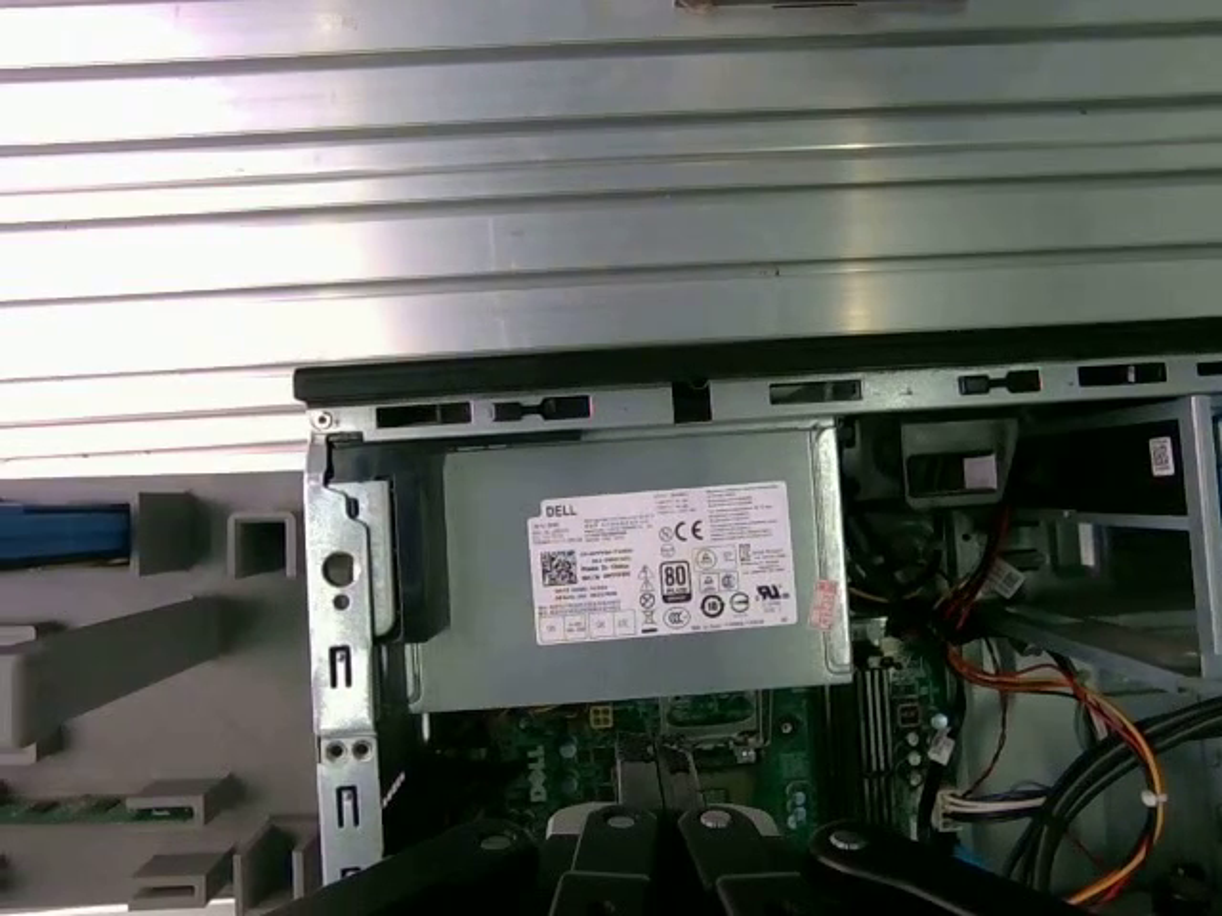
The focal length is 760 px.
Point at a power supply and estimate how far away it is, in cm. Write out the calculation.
Location: (632, 581)
Endpoints: (449, 580), (841, 554)
Apparent span = √((841 − 449)² + (580 − 554)²) = 393 px
True span ≈ 11.6 cm
Distance = focal length × true span / apparent span = 760 × 11.6 / 393 = 22.4 cm
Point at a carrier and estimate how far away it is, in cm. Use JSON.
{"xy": [60, 531], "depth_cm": 29.1}
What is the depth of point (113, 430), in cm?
37.5
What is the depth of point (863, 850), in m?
0.100
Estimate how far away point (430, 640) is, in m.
0.219
